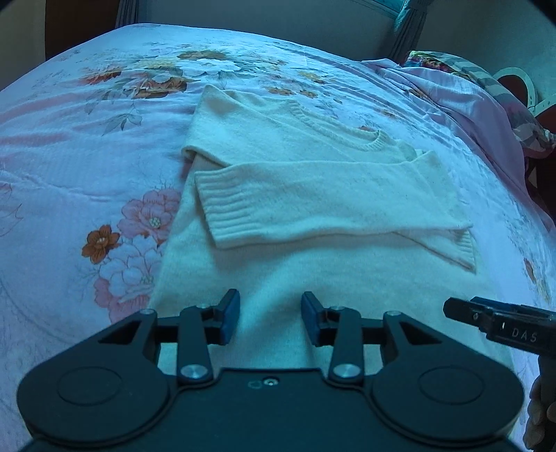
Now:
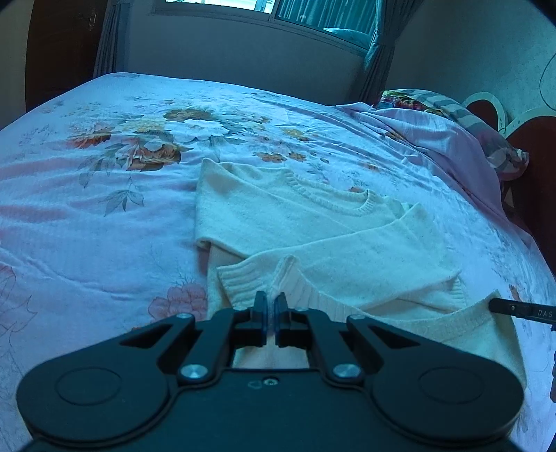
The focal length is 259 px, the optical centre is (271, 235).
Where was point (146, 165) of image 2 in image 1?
[151, 94]
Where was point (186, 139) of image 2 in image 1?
[195, 73]
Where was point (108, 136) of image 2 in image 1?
[119, 73]
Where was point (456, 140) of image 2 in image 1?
[481, 105]
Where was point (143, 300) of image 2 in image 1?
[119, 201]
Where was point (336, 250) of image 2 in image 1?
[330, 173]
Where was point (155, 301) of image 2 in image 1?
[130, 203]
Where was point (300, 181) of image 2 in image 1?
[305, 112]
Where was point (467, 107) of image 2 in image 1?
[497, 79]
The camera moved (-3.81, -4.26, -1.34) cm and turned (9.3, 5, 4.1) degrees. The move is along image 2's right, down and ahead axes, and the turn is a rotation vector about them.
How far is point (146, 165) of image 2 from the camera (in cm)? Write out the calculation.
Same point in image 1: (151, 94)
Lens distortion: too large to triangulate
Depth by eye ≈ 34.8 cm
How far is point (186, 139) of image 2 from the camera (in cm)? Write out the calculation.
Same point in image 1: (195, 73)
Lens distortion: too large to triangulate
Depth by eye ≈ 43.7 cm
